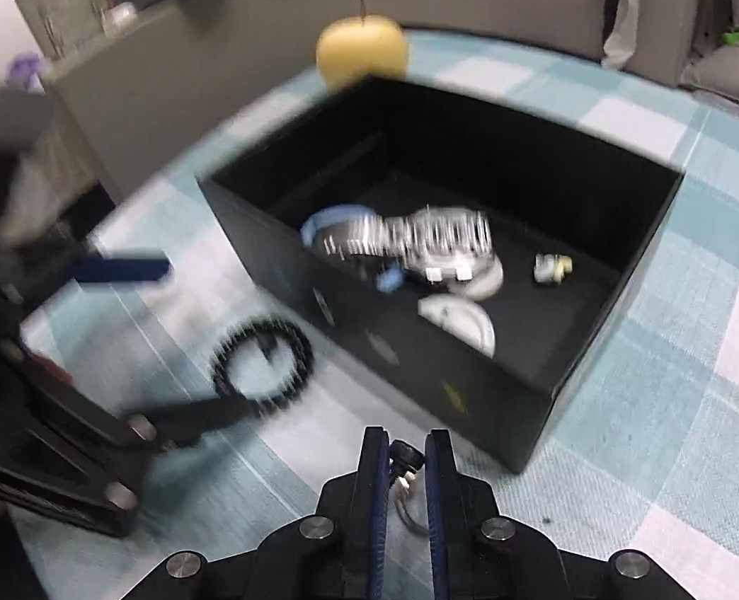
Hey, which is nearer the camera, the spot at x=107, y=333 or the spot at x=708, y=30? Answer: the spot at x=107, y=333
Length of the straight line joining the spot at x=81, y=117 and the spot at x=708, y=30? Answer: 190.3 cm
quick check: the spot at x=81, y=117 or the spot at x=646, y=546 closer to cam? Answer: the spot at x=646, y=546
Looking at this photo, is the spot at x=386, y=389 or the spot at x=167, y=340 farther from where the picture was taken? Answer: the spot at x=167, y=340
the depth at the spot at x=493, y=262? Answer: 20.4 cm
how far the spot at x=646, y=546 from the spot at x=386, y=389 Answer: 12.6 cm
